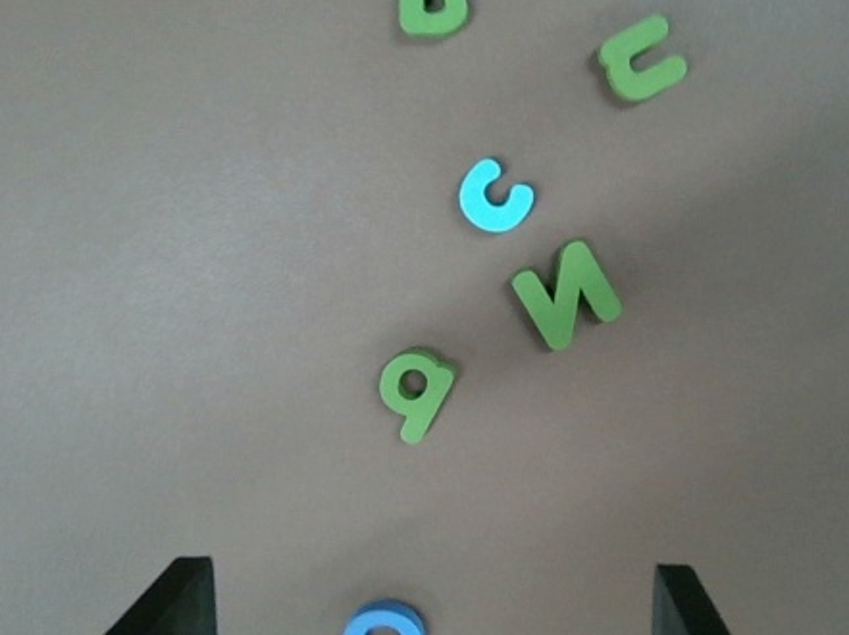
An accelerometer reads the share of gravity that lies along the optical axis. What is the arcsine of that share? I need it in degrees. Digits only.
78
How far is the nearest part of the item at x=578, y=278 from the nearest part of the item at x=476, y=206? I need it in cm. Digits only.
1.5
